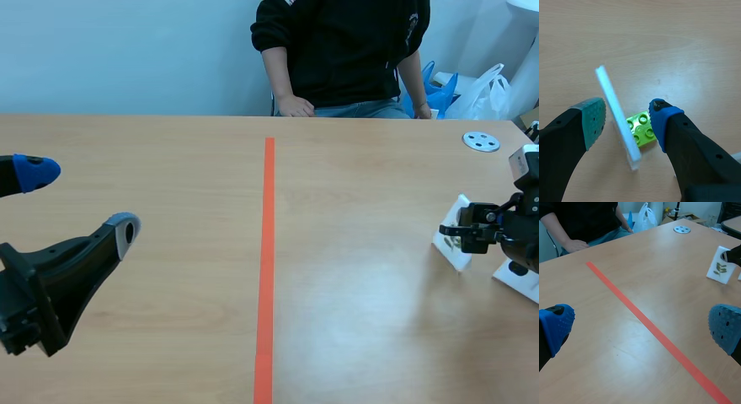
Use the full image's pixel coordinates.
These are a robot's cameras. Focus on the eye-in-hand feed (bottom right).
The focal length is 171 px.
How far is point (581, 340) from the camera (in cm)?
37.7
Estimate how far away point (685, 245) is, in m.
0.68
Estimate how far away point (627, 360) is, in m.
0.34
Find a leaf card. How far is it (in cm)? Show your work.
Location: (719, 265)
Endpoints: (712, 260), (734, 269)
Span in pixels = √((734 - 712)² + (269 - 260)²) = 24 px
Real span ≈ 6.4 cm
Distance from the camera = focal length · real span / span in pixels = 171 · 6.4 / 24 = 45.6 cm
